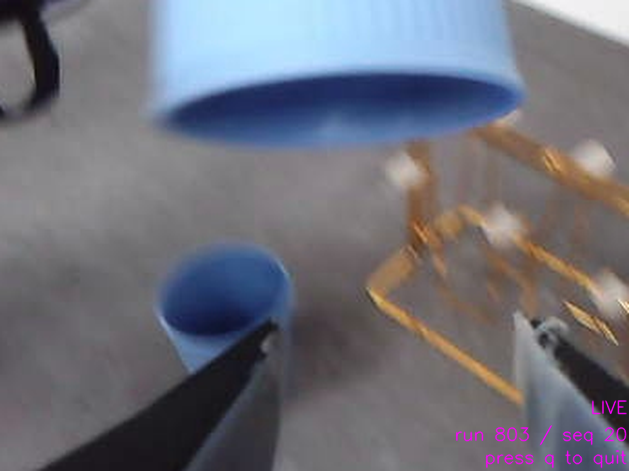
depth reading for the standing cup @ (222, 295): 583 mm
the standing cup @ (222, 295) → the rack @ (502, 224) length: 201 mm
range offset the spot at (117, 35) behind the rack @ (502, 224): 417 mm
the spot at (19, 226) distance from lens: 731 mm
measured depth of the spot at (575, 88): 811 mm
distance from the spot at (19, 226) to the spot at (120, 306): 135 mm
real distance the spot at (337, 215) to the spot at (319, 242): 35 mm
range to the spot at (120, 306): 664 mm
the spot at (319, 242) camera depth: 694 mm
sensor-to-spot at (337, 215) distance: 715 mm
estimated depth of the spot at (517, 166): 737 mm
